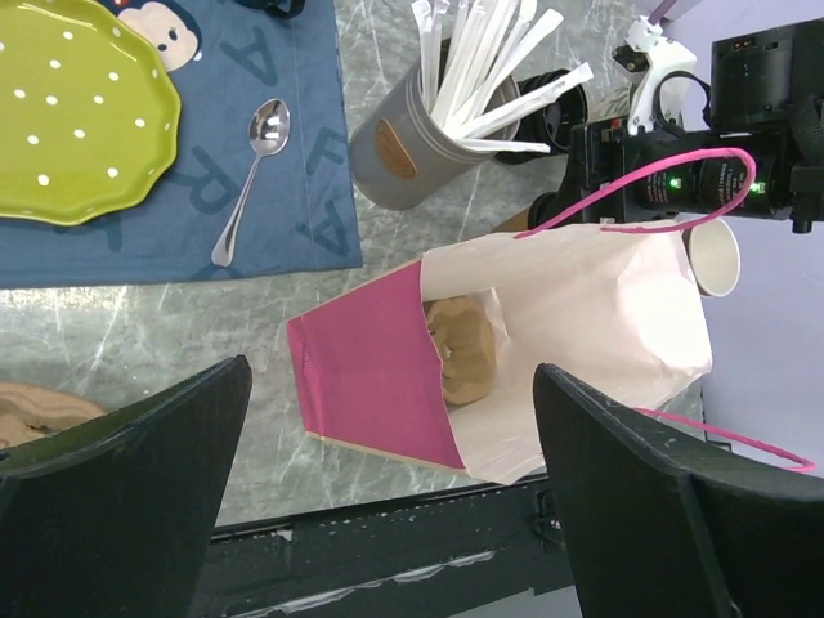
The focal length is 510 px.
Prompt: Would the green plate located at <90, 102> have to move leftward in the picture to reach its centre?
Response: no

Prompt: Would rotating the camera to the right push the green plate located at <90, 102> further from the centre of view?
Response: yes

